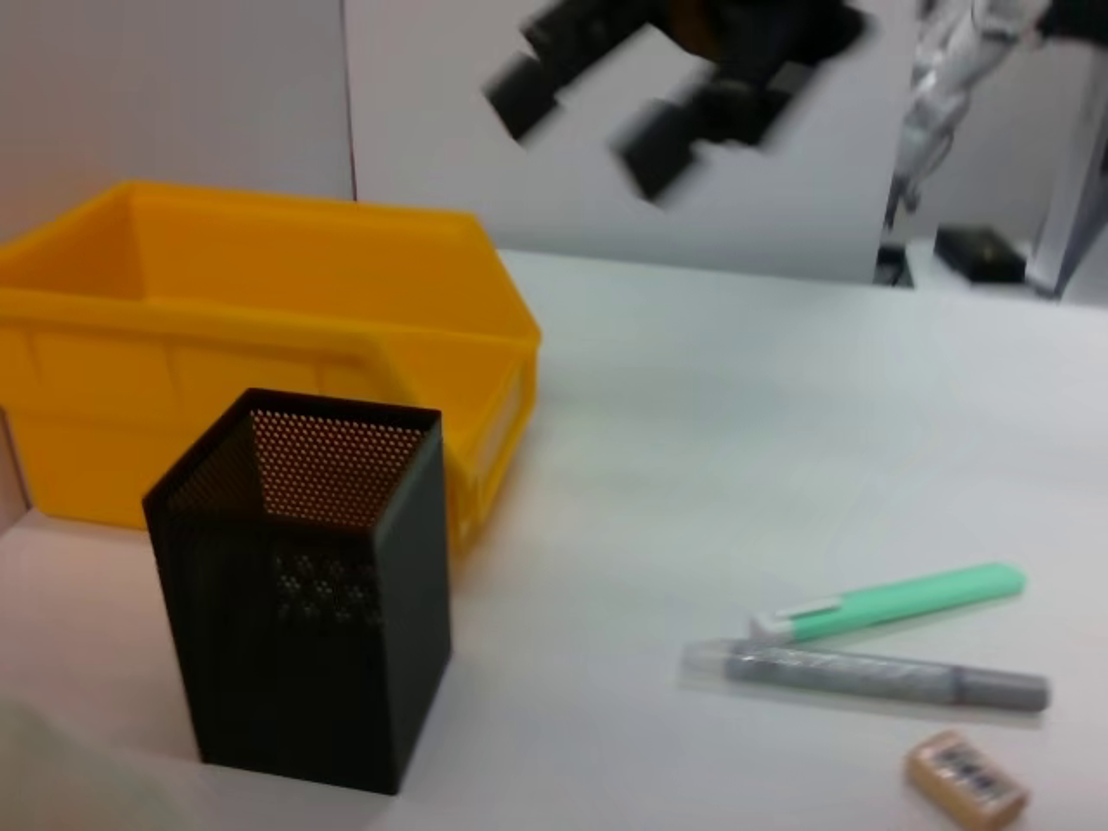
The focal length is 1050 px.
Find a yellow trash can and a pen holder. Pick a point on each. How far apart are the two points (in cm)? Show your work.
Yellow trash can: pixel (371, 284), depth ≈ 52.3 cm
Pen holder: pixel (298, 523), depth ≈ 30.1 cm
Gap across the image ≈ 9.8 cm
Depth gap = 52.3 − 30.1 = 22.2 cm
Total distance = √(gap across the image² + depth gap²) = √(9.8² + 22.2²) = 24.3 cm
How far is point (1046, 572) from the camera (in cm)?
46.4
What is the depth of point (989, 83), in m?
2.202
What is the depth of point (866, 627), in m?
0.427
